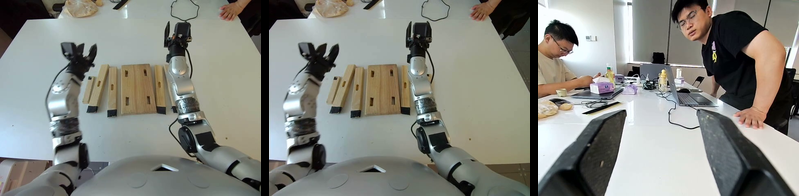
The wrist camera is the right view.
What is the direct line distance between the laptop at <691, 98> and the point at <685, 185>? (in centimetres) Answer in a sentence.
The laptop at <691, 98> and the point at <685, 185> are 67.1 centimetres apart.
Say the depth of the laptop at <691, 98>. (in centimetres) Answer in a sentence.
In this image, the depth of the laptop at <691, 98> is roughly 86.4 centimetres.
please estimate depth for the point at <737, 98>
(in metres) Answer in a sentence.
In this image, the depth of the point at <737, 98> is roughly 0.798 metres.
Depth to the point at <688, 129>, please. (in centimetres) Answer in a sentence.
The camera is separated from the point at <688, 129> by 45.3 centimetres.
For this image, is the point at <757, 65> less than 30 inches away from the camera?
Yes
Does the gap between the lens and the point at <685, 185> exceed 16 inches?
No
